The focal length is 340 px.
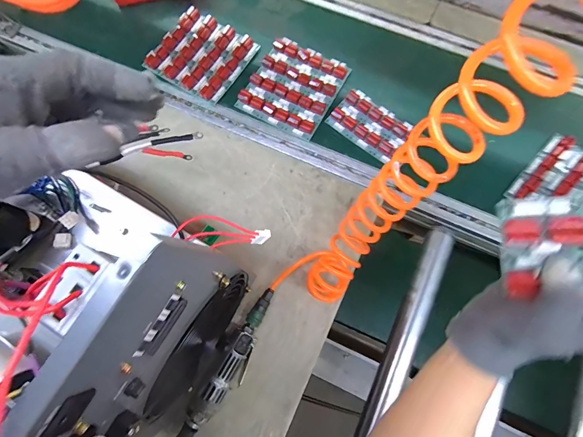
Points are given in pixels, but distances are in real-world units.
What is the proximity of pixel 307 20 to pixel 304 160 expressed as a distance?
0.335m

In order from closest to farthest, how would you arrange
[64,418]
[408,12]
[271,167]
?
[64,418]
[271,167]
[408,12]

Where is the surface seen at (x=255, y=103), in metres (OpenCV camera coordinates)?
(-0.069, -0.220, 0.643)

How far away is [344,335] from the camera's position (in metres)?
1.121

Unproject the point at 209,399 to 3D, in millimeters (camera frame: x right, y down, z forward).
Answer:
(-121, 266, 495)

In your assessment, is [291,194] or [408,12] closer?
[291,194]

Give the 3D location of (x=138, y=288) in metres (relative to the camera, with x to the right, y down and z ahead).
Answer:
(-0.094, 0.043, 0.207)

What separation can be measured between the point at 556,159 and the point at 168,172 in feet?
2.292

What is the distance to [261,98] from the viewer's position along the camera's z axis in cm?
64.4

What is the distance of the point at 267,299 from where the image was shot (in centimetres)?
54.6

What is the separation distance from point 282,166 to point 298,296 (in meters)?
0.238

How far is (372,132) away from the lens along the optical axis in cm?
62.8

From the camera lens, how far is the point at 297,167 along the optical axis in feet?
2.039

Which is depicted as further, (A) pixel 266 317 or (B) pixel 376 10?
(B) pixel 376 10

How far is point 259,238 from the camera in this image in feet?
1.148

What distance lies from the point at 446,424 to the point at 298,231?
36.1 cm

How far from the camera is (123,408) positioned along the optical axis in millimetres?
286

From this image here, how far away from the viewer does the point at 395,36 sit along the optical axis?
0.714 m

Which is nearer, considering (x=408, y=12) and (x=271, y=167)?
(x=271, y=167)

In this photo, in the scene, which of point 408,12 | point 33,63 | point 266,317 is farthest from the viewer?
point 408,12

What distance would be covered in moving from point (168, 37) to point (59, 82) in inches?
23.63

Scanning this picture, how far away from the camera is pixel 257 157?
62.9 cm

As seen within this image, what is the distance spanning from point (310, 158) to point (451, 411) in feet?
1.499
